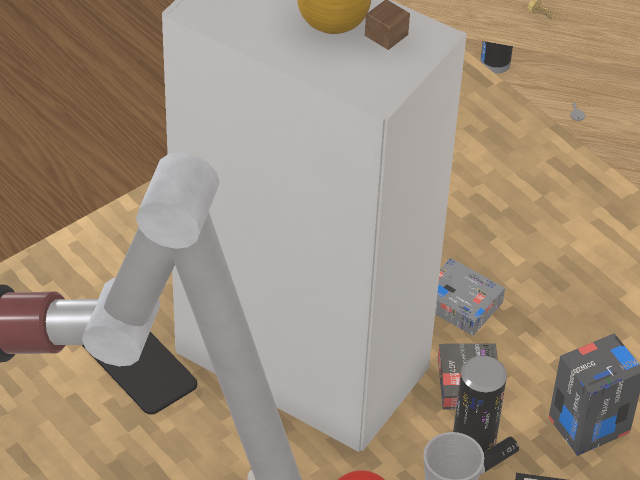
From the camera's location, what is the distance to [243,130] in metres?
2.10

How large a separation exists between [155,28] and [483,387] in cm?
185.5

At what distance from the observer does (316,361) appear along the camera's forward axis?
2305 mm

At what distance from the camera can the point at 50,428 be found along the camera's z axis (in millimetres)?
2388

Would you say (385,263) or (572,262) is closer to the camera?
(385,263)

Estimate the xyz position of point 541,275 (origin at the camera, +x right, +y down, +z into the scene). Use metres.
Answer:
(0.287, 0.046, 2.575)

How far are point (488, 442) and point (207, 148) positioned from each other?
20.05 inches

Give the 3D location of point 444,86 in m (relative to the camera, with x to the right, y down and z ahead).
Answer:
(0.130, -0.160, 2.065)

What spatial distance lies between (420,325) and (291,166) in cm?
35.1

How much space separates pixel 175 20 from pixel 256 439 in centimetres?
44.5

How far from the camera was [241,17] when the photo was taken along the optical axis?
6.758ft

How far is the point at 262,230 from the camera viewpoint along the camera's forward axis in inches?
86.62

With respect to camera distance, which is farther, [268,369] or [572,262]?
[572,262]

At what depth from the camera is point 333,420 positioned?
2.37 meters

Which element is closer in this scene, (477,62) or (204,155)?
(204,155)

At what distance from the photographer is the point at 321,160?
2061mm

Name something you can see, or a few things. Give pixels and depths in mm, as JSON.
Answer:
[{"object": "cube", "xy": [387, 24], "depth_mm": 2011}, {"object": "can", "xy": [480, 400], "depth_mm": 2293}]

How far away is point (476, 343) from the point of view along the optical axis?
8.067 ft
